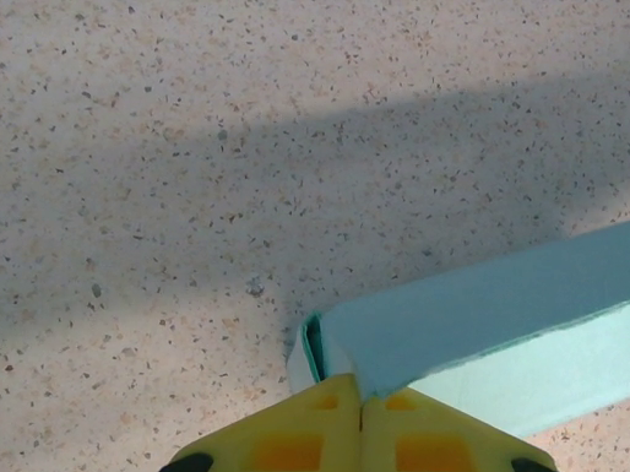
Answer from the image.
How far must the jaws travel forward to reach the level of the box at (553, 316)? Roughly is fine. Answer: 2 cm or so.
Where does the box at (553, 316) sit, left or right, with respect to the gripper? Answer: Right, that's it.
